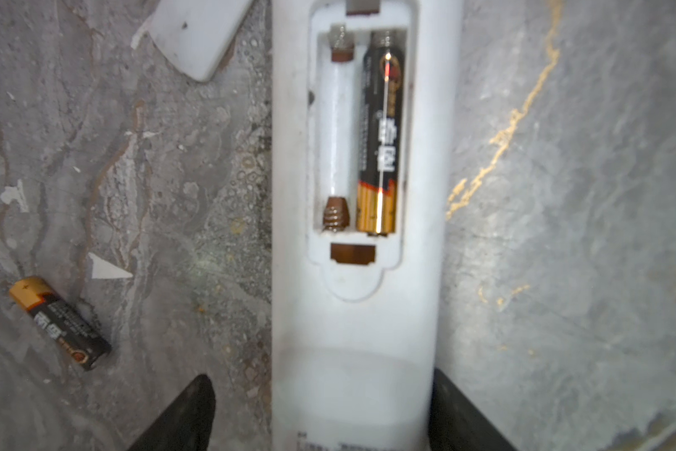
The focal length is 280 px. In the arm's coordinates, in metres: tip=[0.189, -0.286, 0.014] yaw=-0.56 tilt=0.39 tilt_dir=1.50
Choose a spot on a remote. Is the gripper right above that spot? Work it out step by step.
Remote: at (358, 337)
Where the gripper would land: (314, 390)
Error right in the image ≈ 0.014 m
Error up in the image ≈ 0.024 m
Image right, in the arm's axes = (cos(yaw), sin(yaw)) = (cos(-0.56), sin(-0.56)) = (0.847, -0.531)
Image up, in the arm's axes = (-sin(yaw), cos(yaw)) = (0.531, 0.847)
Move = error right × image right + error up × image up = 0.014 × (0.847, -0.531) + 0.024 × (0.531, 0.847) = (0.025, 0.013) m
Goal = tip + move = (0.189, -0.286) + (0.025, 0.013) = (0.214, -0.273) m
Length of the move = √(0.025² + 0.013²) = 0.028 m
Lined up (within 0.02 m)? 0.028 ≥ 0.02, so no
